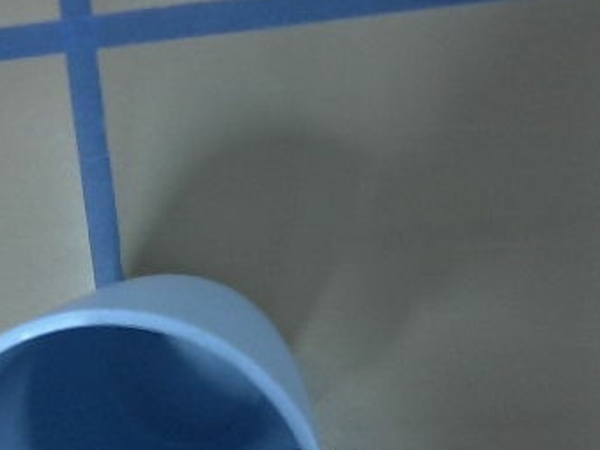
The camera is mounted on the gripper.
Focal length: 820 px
Estimate the camera's range to the point at (482, 284). Roughly is fine. Use a full sentence.
From where the picture was taken, the point at (482, 284) is about 0.25 m away.
From where this photo was taken, how far away is the point at (137, 75)? Roughly is fine. Use a full sentence.
Seen from the camera, the point at (137, 75) lies at a depth of 0.25 m.
depth from camera for the point at (553, 438)
Roughly is fine. Use a full sentence.
The scene depth at the point at (553, 438) is 0.26 m.
Could you estimate how far the point at (496, 300) is from the camera? Roughly is fine. Use a full sentence.
Measured from the camera, the point at (496, 300) is 0.25 m away.
How far is it from the point at (255, 162) over to the point at (496, 300)? Roughly is fine. Use a full sentence.
As the crow flies, the point at (255, 162) to the point at (496, 300) is 0.08 m.
How far does the camera sit from the point at (255, 162)? Roughly is fine. Use a full sentence.
Relative to the camera, the point at (255, 162) sits at a depth of 0.25 m.
